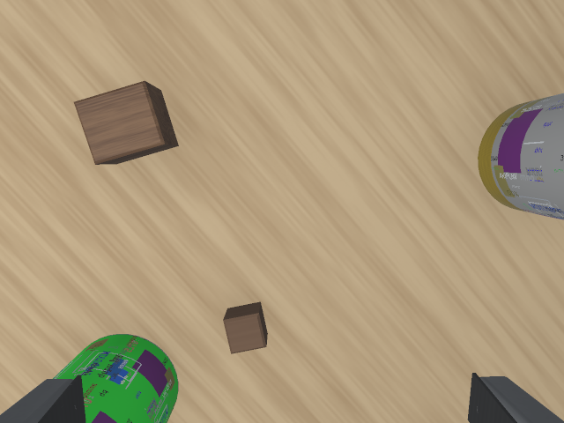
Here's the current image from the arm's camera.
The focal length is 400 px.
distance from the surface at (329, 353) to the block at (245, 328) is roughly 5.9 cm
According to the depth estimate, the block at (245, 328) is 22.4 cm from the camera.
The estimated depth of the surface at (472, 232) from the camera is 23.7 cm.
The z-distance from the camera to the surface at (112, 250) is 23.9 cm.
